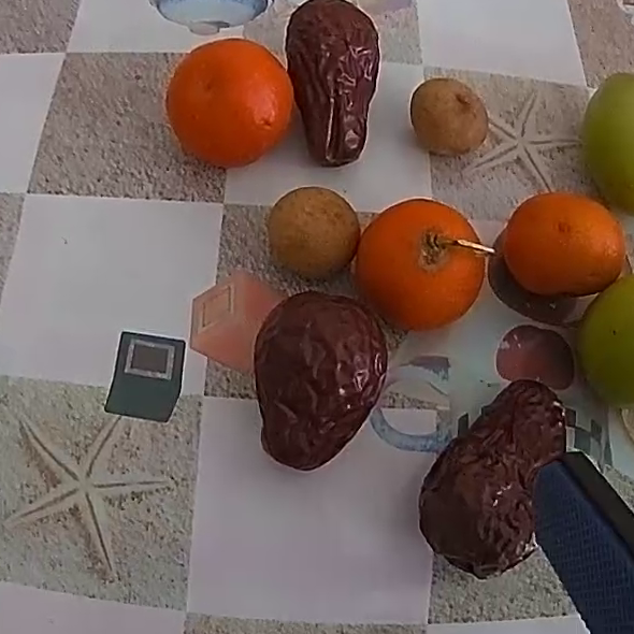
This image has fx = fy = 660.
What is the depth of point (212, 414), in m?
0.184
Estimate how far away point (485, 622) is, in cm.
15.8
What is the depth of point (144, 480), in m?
0.177
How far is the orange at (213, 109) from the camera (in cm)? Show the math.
Physical size ~ 3.9 cm
Edge pixels: (173, 130), (287, 73)
Apparent size = sqrt((287 - 173)**2 + (130 - 73)**2) = 127 px
Depth = focal length * physical size / apparent size = 660 * 3.9 / 127 = 20.3 cm
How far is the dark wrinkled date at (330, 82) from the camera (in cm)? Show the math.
Physical size ~ 2.7 cm
Edge pixels: (291, 82), (376, 82)
Apparent size = 376 - 291 = 85 px
Depth = focal length * physical size / apparent size = 660 * 2.7 / 85 = 21.0 cm
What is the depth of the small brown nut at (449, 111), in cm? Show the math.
Physical size ~ 2.5 cm
Edge pixels: (449, 78), (449, 155)
Apparent size = 155 - 78 = 77 px
Depth = focal length * physical size / apparent size = 660 * 2.5 / 77 = 21.4 cm
